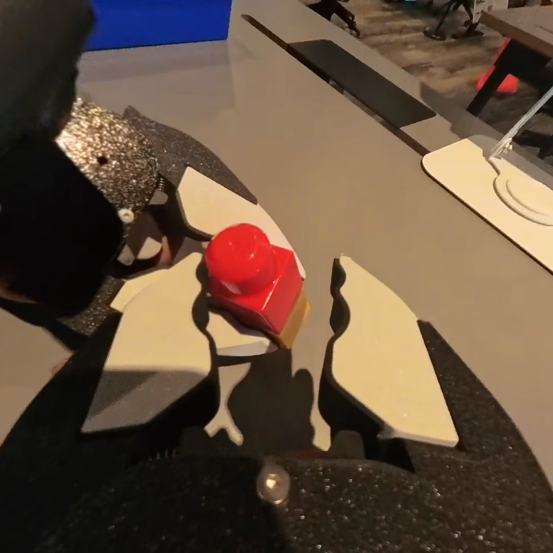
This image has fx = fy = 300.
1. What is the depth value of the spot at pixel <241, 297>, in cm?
approx. 12.5 cm
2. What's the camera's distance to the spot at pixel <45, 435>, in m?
approx. 0.058 m
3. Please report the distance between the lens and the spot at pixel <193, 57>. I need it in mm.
approx. 412 mm
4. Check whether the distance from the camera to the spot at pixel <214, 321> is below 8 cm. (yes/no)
no
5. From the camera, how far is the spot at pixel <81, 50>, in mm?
approx. 55 mm
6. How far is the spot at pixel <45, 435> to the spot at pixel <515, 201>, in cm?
approx. 43.9 cm
